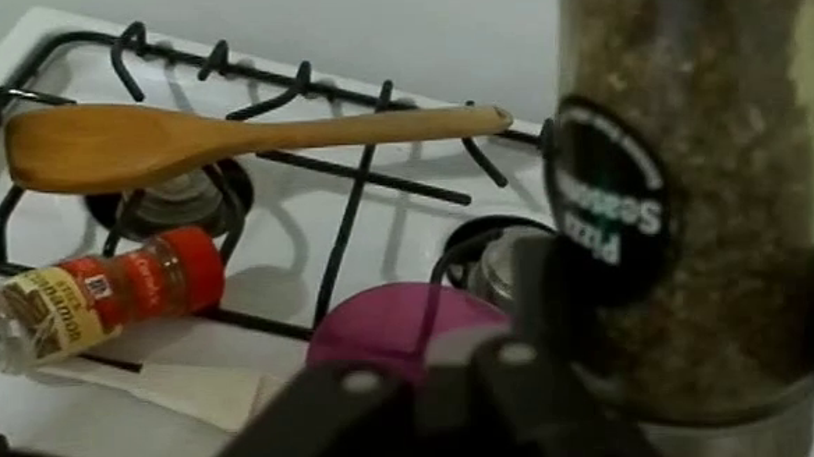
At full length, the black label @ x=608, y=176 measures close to 3 centimeters.
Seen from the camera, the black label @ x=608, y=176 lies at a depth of 14 centimeters.
